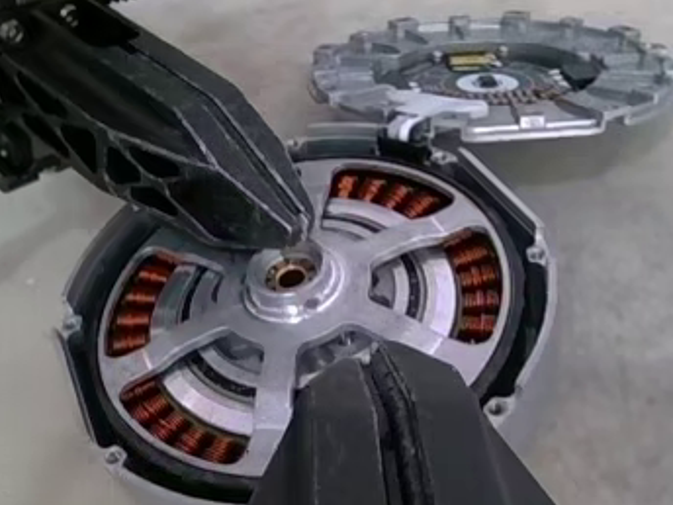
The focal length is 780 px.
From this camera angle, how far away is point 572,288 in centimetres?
17.3

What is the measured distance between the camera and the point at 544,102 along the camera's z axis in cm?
19.6

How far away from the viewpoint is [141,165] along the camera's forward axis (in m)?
0.15

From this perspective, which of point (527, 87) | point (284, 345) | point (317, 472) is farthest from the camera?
point (527, 87)

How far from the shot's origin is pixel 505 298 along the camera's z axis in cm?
14.4

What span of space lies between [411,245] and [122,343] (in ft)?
0.20

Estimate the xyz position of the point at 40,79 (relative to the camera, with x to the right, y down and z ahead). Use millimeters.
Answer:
(-58, -34, 153)

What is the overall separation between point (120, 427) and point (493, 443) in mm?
89

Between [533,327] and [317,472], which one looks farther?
[533,327]

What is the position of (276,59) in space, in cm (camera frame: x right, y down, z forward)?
(-2.0, -6.4, 26.6)

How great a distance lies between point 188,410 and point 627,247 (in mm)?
105

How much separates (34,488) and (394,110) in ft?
0.37

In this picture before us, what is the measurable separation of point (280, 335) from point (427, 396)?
0.07 metres

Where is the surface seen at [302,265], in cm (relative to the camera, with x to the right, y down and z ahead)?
(-0.7, 0.3, 15.1)

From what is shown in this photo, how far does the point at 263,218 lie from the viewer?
14.6cm

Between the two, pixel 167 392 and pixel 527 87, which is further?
pixel 527 87

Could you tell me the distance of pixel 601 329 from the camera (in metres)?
0.16

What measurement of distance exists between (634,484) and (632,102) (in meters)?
0.10

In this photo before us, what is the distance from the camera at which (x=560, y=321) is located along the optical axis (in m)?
0.17

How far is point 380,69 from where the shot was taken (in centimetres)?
21.8

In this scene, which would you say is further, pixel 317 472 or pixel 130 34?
pixel 130 34

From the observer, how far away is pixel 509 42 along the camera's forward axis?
0.742ft

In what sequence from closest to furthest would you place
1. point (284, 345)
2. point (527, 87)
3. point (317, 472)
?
point (317, 472)
point (284, 345)
point (527, 87)
